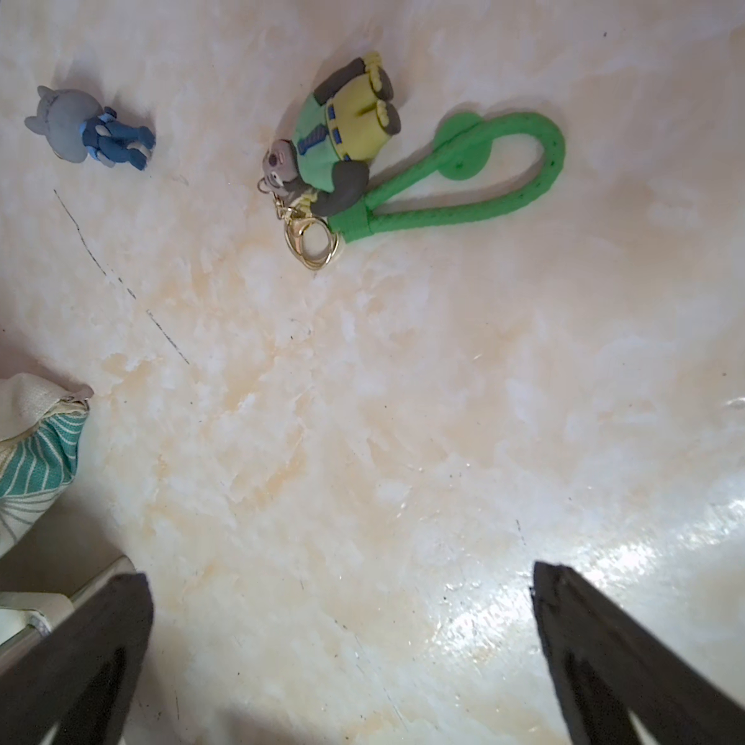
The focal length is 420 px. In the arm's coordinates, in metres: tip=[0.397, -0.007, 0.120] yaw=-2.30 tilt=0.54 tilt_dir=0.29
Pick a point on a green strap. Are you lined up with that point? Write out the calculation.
Green strap: pixel (357, 221)
Spot straight below the gripper: (452, 443)
Error right in the picture ≈ -0.043 m
Error up in the picture ≈ 0.092 m
Picture right, in the arm's axes = (cos(yaw), sin(yaw)) = (cos(-2.30), sin(-2.30)) = (-0.666, -0.746)
Picture up, in the arm's axes = (-sin(yaw), cos(yaw)) = (0.746, -0.666)
Move = error right × picture right + error up × picture up = -0.043 × (-0.666, -0.746) + 0.092 × (0.746, -0.666) = (0.097, -0.029) m
New position = tip + move = (0.397, -0.007) + (0.097, -0.029) = (0.494, -0.036) m
Length of the move = √(0.097² + (-0.029)²) = 0.101 m
Lined up (within 0.02 m)? 0.101 ≥ 0.02, so no
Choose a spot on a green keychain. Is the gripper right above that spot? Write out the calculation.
Green keychain: pixel (316, 166)
Spot straight below the gripper: (452, 443)
Error right in the picture ≈ -0.058 m
Error up in the picture ≈ 0.111 m
Picture right, in the arm's axes = (cos(yaw), sin(yaw)) = (cos(-2.30), sin(-2.30)) = (-0.666, -0.746)
Picture up, in the arm's axes = (-sin(yaw), cos(yaw)) = (0.746, -0.666)
Move = error right × picture right + error up × picture up = -0.058 × (-0.666, -0.746) + 0.111 × (0.746, -0.666) = (0.121, -0.031) m
New position = tip + move = (0.397, -0.007) + (0.121, -0.031) = (0.518, -0.038) m
Length of the move = √(0.121² + (-0.031)²) = 0.125 m
Lined up (within 0.02 m)? 0.125 ≥ 0.02, so no
